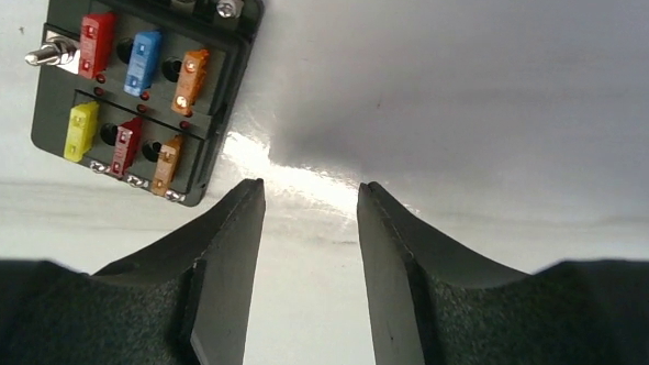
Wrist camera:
Tell me which way, left or right, the TCP should go for the yellow fuse seen at 85,113. Answer in JSON.

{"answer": "left"}

Is the target, the red fuse seen at 97,25, left or right of where the fingers are? Answer in JSON.

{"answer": "left"}

Check whether the fuse box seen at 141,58 lies right of the TCP. Answer in JSON.

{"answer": false}

